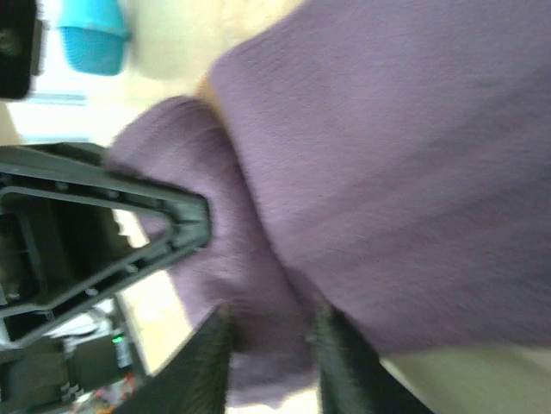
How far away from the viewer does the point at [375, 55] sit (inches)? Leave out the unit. 3.2
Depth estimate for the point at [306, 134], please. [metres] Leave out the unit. 0.105
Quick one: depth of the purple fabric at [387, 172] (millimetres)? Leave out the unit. 83
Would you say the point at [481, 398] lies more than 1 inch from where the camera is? Yes
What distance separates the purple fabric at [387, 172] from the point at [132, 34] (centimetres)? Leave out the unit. 25.8
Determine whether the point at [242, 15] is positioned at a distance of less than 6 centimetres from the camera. No
